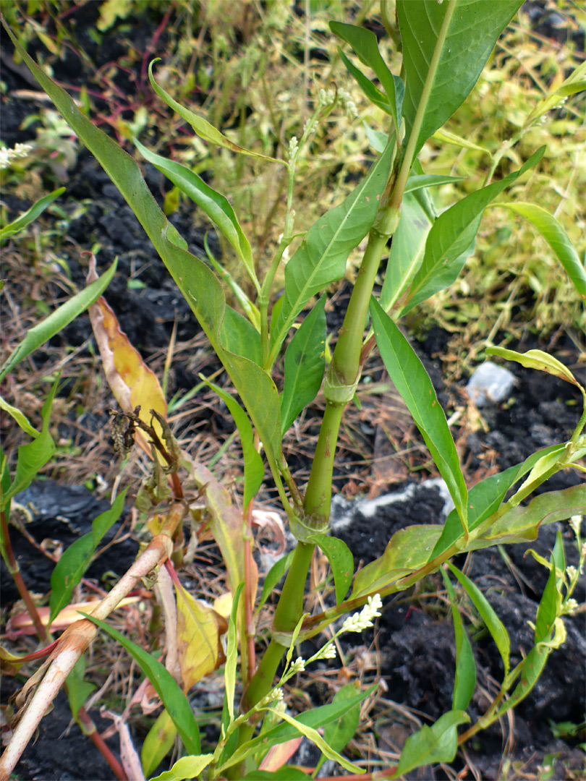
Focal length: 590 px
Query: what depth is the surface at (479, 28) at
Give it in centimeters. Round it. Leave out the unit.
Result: 14
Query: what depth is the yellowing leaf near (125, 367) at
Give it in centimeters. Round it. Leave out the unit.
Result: 24
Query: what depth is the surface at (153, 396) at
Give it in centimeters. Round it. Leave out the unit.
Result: 24
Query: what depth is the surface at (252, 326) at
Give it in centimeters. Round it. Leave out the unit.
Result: 19
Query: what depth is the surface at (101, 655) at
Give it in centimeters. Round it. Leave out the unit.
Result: 31
